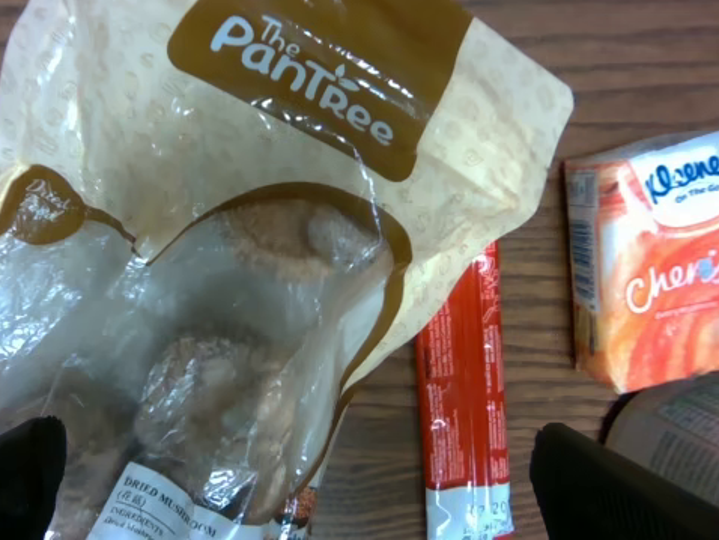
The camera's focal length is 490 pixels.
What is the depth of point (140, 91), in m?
0.124
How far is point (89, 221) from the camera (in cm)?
13.5
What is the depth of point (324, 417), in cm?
14.5
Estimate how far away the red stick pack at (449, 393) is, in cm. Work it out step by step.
Actual span ≈ 2.8 cm
Edge pixels: (419, 395), (504, 390)
Span in pixels = √((504 − 419)² + (395 − 390)²) = 85 px
Depth = focal length × actual span / span in pixels = 490 × 2.8 / 85 = 16.1 cm
